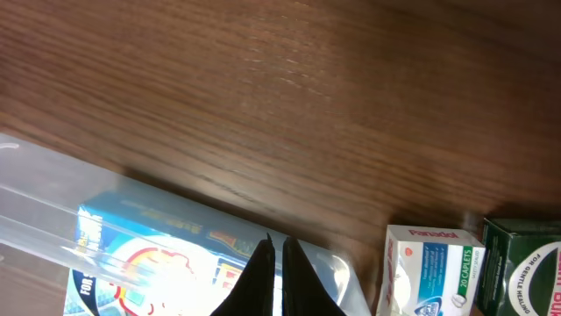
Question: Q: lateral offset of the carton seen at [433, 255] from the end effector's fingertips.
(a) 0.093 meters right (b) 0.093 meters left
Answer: (a)

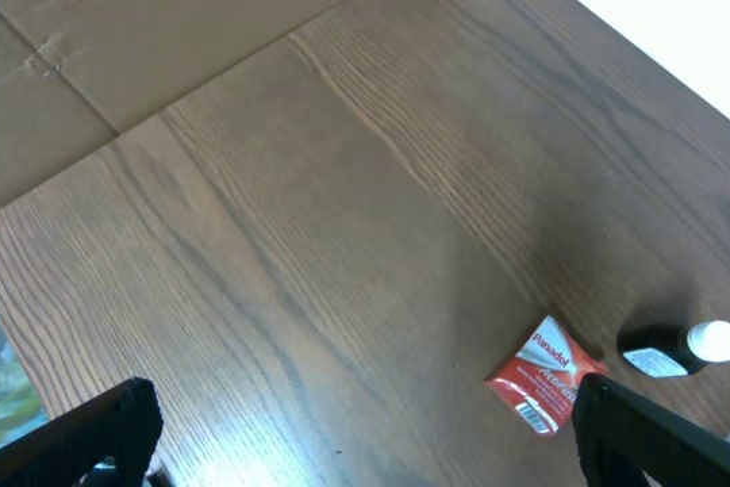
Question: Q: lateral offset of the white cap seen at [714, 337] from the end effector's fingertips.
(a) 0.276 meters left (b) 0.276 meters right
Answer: (b)

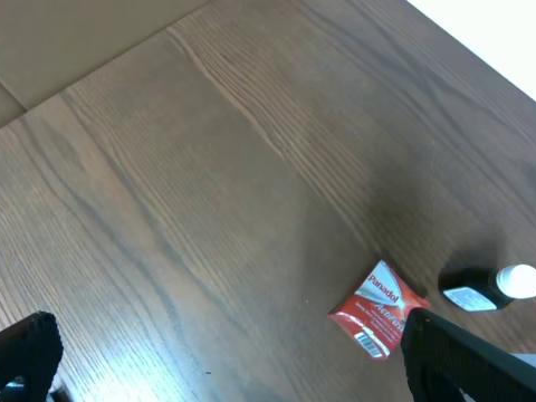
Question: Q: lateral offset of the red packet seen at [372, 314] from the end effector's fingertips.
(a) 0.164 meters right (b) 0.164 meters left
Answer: (a)

